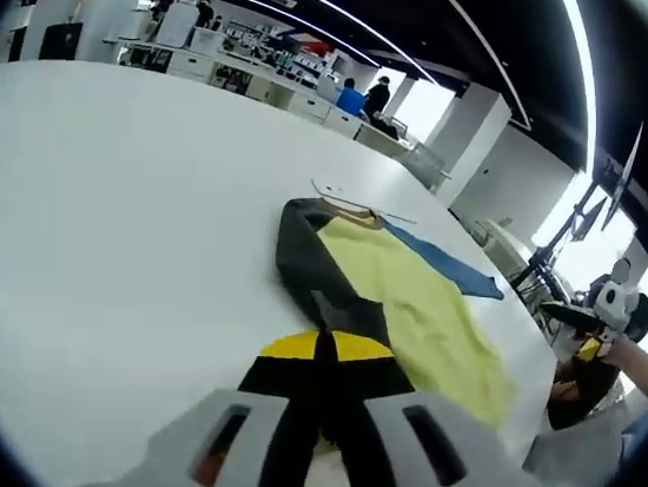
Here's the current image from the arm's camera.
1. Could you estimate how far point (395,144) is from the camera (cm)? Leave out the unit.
278
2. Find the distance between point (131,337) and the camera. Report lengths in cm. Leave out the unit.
13
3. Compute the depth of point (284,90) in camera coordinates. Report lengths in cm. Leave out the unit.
216
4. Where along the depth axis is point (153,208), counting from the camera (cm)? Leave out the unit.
23
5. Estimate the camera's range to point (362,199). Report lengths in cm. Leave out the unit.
52
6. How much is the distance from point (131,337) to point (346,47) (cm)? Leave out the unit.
737
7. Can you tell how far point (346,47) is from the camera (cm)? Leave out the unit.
516
